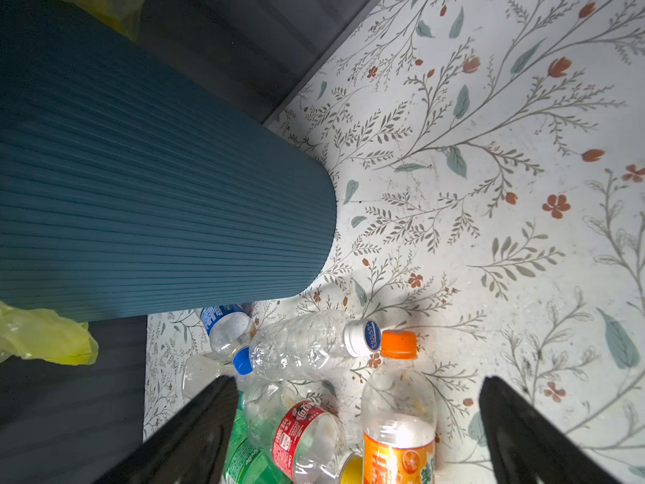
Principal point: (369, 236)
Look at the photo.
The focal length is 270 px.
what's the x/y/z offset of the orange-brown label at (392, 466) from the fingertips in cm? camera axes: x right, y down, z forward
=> [2.6, 10.5, 10.1]
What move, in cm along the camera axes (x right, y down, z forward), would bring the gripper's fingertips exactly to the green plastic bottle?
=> [-11.8, 18.8, 20.4]
